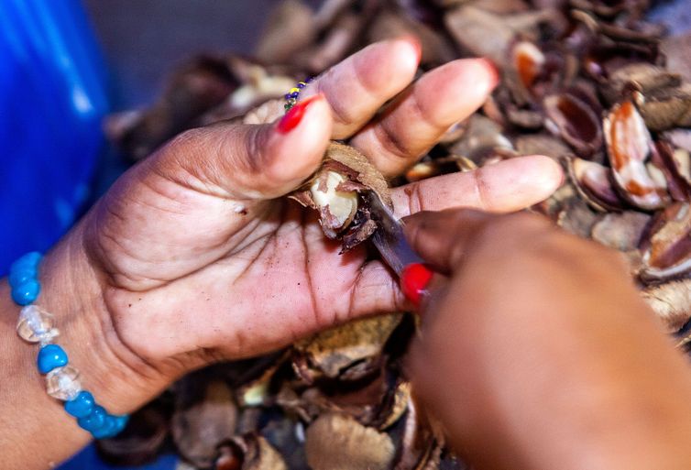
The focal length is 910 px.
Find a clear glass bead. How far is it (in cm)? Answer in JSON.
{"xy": [36, 325], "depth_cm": 29.2}
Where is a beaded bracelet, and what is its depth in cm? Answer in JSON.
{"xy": [57, 355], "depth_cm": 29.0}
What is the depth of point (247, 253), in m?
0.284
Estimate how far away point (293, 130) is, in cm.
22.1
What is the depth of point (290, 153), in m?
0.223
